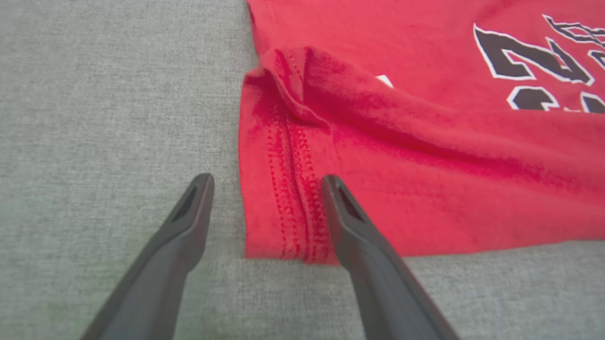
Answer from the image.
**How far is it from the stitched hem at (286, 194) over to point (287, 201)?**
The distance is about 0.3 centimeters.

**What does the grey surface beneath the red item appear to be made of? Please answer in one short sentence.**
It appears to be covered in woven fabric.

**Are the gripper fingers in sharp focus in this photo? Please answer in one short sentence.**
No, the gripper fingers appear somewhat blurred.

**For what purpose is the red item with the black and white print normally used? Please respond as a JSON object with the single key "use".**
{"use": "being worn as clothing"}

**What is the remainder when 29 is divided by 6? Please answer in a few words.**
The remainder is five.

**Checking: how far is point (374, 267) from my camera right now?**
It's roughly 7.2 centimeters from the lens.

